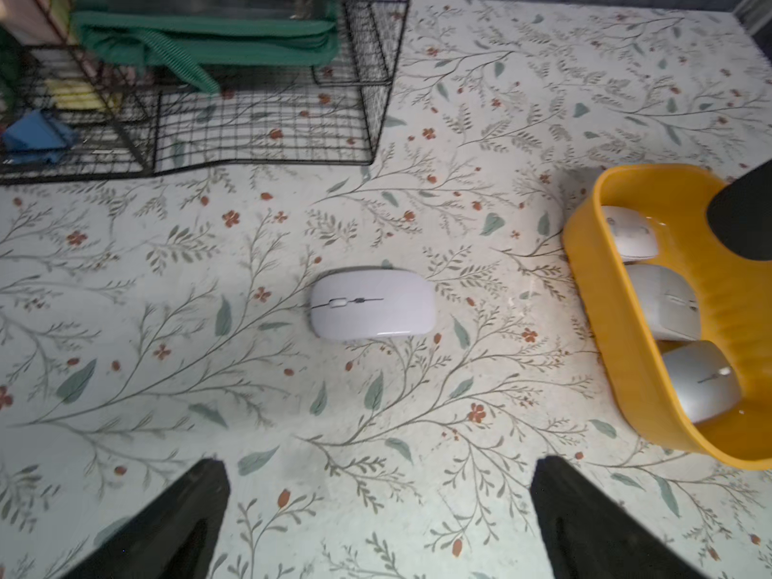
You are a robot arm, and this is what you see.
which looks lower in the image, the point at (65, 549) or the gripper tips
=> the point at (65, 549)
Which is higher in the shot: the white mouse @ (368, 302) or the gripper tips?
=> the white mouse @ (368, 302)
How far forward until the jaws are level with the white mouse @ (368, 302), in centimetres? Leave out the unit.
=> 17.3
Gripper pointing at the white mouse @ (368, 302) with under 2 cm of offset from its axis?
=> no
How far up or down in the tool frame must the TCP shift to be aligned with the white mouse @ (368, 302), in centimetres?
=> down 4.4
